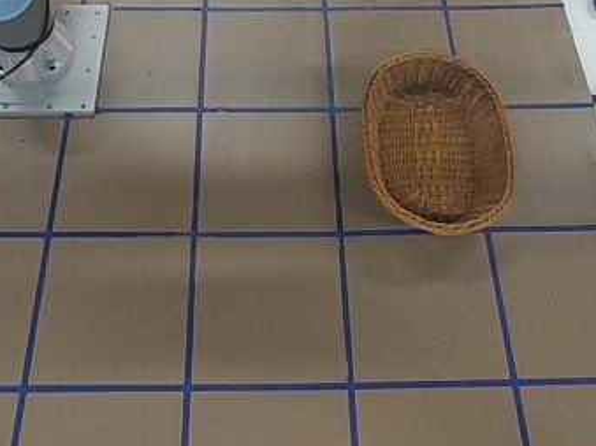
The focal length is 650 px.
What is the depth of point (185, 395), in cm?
93.9
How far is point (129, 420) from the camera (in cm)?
92.6
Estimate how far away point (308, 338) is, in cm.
98.1
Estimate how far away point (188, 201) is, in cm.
109.1
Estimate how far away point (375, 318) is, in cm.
99.5
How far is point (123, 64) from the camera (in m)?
1.236
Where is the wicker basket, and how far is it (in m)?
(438, 132), 1.136 m
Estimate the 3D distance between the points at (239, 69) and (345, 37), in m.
0.217
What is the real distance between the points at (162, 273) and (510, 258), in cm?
55.6
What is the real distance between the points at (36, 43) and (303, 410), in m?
0.739
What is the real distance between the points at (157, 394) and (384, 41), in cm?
75.3
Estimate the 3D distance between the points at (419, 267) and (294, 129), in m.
0.321
